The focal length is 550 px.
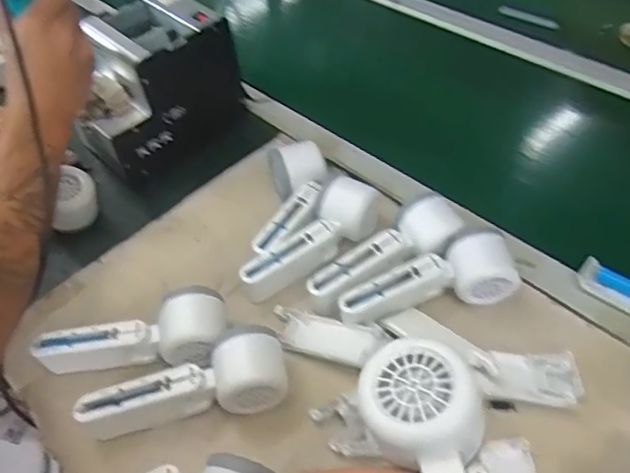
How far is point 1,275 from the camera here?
1.454ft

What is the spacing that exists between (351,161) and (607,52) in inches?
26.09

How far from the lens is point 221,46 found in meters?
0.693

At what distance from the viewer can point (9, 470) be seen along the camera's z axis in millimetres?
605

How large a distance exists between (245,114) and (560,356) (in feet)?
1.573

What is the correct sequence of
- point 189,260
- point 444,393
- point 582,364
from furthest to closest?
point 189,260 > point 582,364 > point 444,393

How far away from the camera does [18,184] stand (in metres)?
0.496

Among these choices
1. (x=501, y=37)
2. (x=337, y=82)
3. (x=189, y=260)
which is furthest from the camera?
(x=337, y=82)

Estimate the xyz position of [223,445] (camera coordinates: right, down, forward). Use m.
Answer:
(-0.075, 0.171, 0.453)

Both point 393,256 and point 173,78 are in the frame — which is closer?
point 393,256

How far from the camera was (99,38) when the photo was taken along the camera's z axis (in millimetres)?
604

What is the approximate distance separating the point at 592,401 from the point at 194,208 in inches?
17.14

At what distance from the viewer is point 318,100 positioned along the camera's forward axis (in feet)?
6.879

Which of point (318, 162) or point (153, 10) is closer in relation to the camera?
point (318, 162)

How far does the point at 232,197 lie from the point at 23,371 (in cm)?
26.9

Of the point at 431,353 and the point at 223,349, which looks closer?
the point at 431,353

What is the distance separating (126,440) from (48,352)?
0.101 metres

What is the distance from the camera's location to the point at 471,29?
1.284 m

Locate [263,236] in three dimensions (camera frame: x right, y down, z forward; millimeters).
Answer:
(-51, 0, 547)

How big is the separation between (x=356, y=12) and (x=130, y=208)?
1311mm

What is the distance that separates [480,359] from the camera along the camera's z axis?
456 mm

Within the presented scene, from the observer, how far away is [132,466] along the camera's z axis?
446 millimetres

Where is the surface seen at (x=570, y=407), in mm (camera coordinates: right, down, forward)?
(206, 137, 443)
